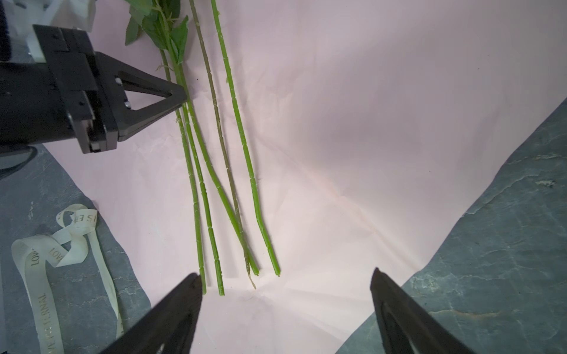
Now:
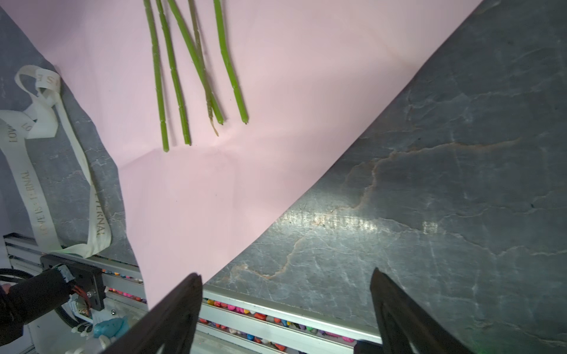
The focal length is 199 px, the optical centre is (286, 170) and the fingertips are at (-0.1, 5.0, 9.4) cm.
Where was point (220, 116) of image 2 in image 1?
[255, 268]
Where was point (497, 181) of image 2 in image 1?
[492, 344]
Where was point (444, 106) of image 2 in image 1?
[440, 281]
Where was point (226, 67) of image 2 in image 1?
[259, 228]
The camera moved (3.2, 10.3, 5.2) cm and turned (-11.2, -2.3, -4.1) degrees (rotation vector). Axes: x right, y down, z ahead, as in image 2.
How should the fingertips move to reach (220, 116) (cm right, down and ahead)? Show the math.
Same point in image 1: (255, 268)
Lens distortion: small, but non-square pixels can throw off triangulation
Estimated depth ≈ 18.7 cm
Right of the camera ≈ -6.2 cm
Down from the camera ≈ -4.7 cm
From the fingertips = (right, down, depth) − fingertips = (-6.2, -4.7, 18.7) − (-0.1, 5.0, 9.4) = (-6.1, -9.7, 9.3) cm
Between the fingers? no
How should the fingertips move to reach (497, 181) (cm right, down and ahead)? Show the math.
Same point in image 1: (492, 344)
Lens distortion: small, but non-square pixels can throw off triangulation
Estimated depth ≈ 12.4 cm
Right of the camera = (x − centre x) × depth ÷ focal length = (497 − 286) × 12.4 ÷ 199 = 13.1 cm
Down from the camera = (y − centre y) × depth ÷ focal length = (181 − 170) × 12.4 ÷ 199 = 0.7 cm
From the fingertips = (right, down, depth) − fingertips = (13.1, 0.7, 12.4) − (-0.1, 5.0, 9.4) = (13.2, -4.3, 3.0) cm
Between the fingers? no
